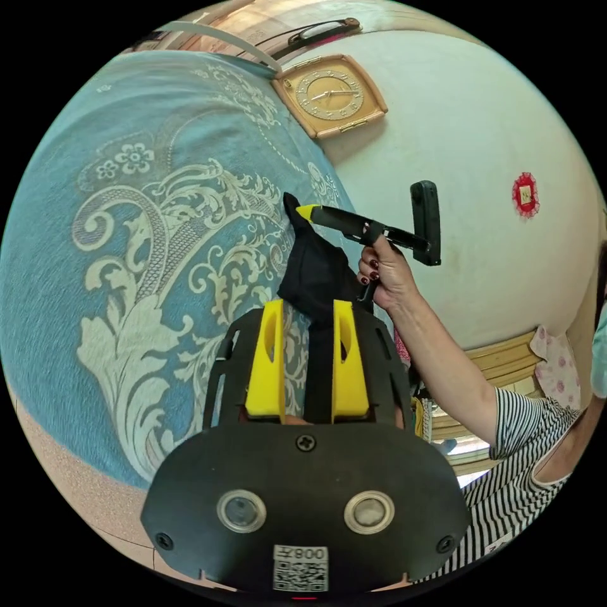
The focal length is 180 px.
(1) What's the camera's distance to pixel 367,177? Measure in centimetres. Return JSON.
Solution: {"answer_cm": 64.7}
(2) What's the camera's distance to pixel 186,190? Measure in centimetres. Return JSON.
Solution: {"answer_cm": 11.4}
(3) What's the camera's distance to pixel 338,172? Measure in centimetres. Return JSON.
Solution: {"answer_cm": 66.0}
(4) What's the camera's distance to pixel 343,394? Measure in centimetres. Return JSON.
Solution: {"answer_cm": 6.7}
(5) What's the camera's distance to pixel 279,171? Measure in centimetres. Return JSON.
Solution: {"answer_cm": 25.9}
